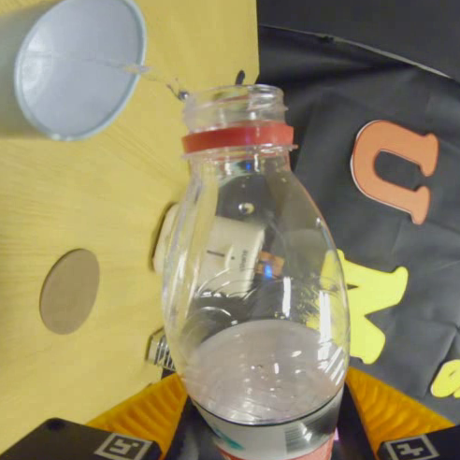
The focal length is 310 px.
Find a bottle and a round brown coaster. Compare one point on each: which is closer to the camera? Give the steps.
Bottle: pixel (257, 276), depth ≈ 8.1 cm
Round brown coaster: pixel (71, 291), depth ≈ 30.8 cm
Depths: 8.1 < 30.8
Closer to the camera: bottle
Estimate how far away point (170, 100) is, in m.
0.395
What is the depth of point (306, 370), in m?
0.086
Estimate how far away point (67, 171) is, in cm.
24.8
